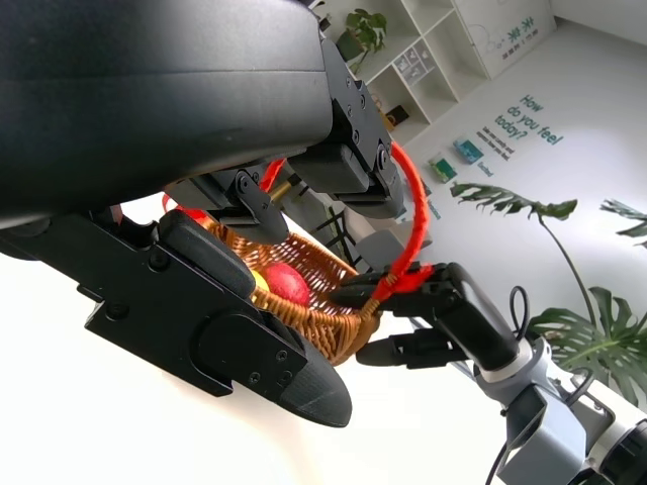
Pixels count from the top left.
Q1. Compute the depth of the point at (x=392, y=240) in camera coordinates. Measure in meters. Format: JSON
A1. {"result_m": 3.0}

Q2. Of the point at (x=477, y=461) and the point at (x=539, y=138), which is a longer way from the camera? Format: JSON
A2. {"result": "point at (x=539, y=138)"}

Q3. Assess if the point at (x=438, y=47) is at a larger distance from the camera than the point at (x=88, y=428). Format: JSON
A3. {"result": true}

